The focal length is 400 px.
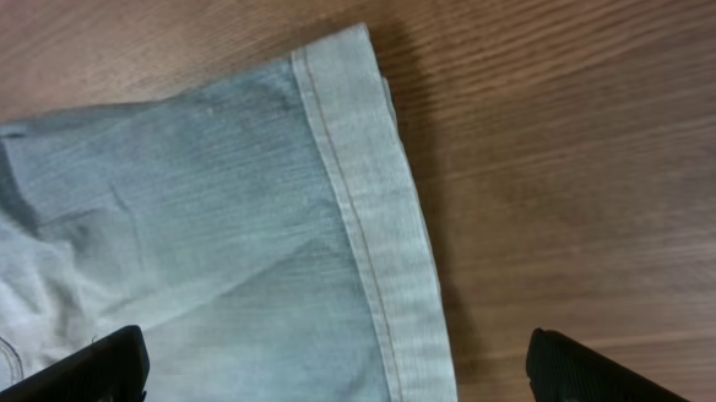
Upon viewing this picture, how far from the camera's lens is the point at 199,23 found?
184 millimetres

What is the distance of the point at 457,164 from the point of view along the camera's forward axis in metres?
0.175

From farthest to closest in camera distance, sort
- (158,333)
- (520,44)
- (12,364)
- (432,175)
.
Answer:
(12,364) > (158,333) > (432,175) > (520,44)

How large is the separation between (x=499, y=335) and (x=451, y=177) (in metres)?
0.081

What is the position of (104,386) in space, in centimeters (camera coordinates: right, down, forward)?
(-5.0, 3.7, 7.6)

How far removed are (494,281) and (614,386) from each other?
0.119 metres

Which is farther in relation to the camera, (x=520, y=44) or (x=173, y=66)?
(x=173, y=66)

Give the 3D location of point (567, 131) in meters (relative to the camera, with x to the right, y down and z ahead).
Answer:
(0.083, -0.028, 0.161)

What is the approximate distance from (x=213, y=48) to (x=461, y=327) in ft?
0.591

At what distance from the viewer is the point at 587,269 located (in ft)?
0.570

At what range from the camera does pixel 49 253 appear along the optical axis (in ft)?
0.832

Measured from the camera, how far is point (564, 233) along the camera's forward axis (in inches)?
6.77

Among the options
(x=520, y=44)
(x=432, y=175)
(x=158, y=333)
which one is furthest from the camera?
(x=158, y=333)

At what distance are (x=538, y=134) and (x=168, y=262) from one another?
0.680 ft

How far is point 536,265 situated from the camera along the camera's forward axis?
17.9 cm

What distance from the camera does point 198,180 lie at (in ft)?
0.686

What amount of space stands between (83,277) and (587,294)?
29.0 centimetres

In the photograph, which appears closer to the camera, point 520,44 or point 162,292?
point 520,44

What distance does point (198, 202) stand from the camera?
8.39 inches

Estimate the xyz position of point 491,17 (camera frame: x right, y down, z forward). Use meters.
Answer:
(0.052, -0.071, 0.156)

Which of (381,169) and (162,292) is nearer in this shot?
(381,169)

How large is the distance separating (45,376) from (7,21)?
23.8 centimetres

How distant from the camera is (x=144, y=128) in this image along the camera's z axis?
0.208m
